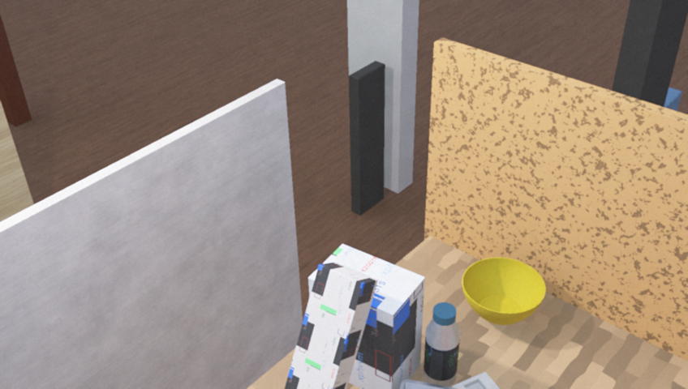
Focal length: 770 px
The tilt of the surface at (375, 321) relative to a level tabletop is 90 degrees.
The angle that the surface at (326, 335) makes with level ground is 59 degrees.
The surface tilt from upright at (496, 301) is 90 degrees.
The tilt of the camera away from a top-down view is 54 degrees.
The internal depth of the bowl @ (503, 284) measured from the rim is 51 mm.
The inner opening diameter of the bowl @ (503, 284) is 117 mm.
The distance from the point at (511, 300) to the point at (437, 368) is 207 mm.
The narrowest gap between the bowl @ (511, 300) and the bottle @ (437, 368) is 73 mm.
